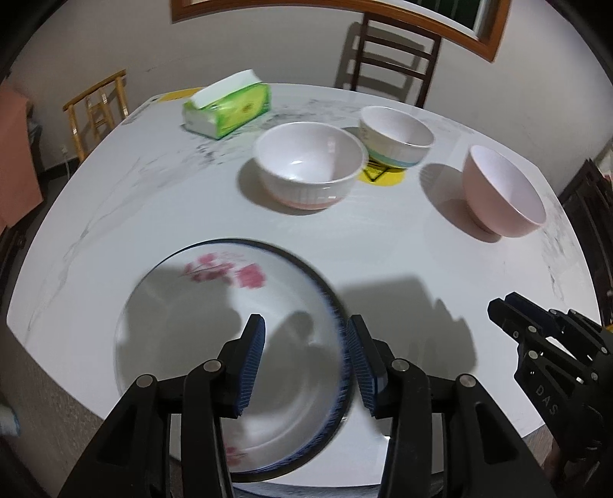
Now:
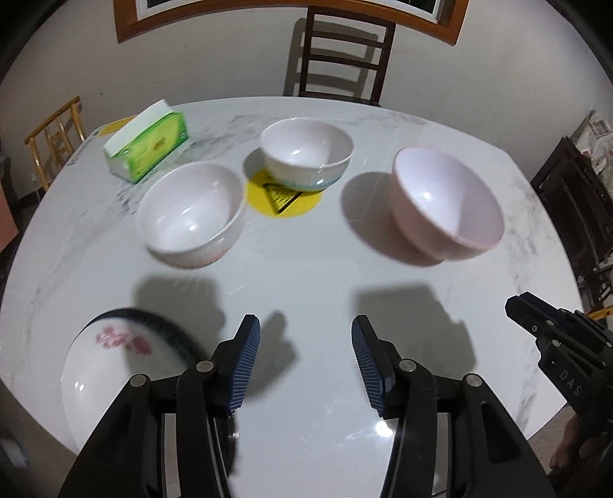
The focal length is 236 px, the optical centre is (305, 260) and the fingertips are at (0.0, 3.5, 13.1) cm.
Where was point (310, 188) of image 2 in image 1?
[399, 165]
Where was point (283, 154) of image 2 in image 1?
[383, 131]
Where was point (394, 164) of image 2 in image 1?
[469, 154]
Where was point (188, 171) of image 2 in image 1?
[304, 126]
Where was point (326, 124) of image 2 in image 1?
[407, 115]
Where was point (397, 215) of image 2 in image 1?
[472, 195]
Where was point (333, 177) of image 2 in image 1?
[417, 159]
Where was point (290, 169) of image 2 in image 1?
[389, 145]
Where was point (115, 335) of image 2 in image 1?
[214, 266]
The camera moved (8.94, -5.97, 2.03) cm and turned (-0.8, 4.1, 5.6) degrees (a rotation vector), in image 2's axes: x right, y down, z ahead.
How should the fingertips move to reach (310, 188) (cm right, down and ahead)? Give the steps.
Match in image 1: (399, 165)
Lens distortion: too large to triangulate
Estimated depth ≈ 26.5 cm
Right of the camera ≈ 0.6 cm
Down from the camera ≈ -8.4 cm
Offset = (right, down, depth) - fingertips = (0.6, -8.4, 26.5) - (0.0, 3.5, 13.1) = (0.6, -11.9, 13.4) cm
Between the fingers? no
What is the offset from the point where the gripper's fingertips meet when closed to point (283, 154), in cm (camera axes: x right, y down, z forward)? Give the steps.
Match in image 1: (383, 131)
Lens distortion: too large to triangulate
Estimated depth ≈ 29.8 cm
Right of the camera ≈ -2.9 cm
Down from the camera ≈ -14.5 cm
Offset = (right, down, depth) - fingertips = (-2.9, -14.5, 29.8) - (0.0, 3.5, 13.1) = (-2.9, -18.0, 16.7) cm
Between the fingers? no
